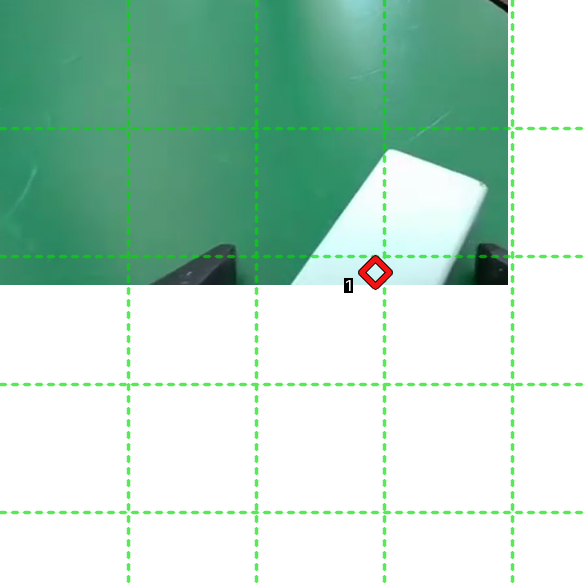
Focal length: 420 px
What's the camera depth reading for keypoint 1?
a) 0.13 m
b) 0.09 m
b) 0.09 m
